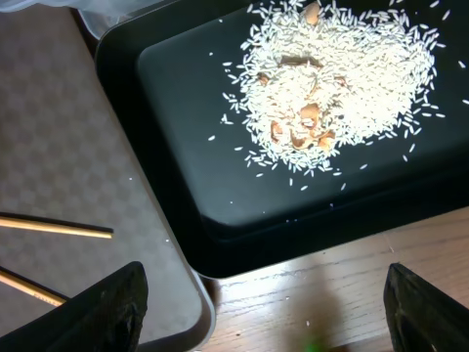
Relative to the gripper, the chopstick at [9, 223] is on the left.
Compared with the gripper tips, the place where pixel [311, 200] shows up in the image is higher.
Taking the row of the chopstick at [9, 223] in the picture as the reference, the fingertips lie below it.
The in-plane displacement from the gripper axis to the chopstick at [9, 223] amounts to 9 inches left and 3 inches down.
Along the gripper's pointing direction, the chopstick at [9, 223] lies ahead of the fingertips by 6 inches.
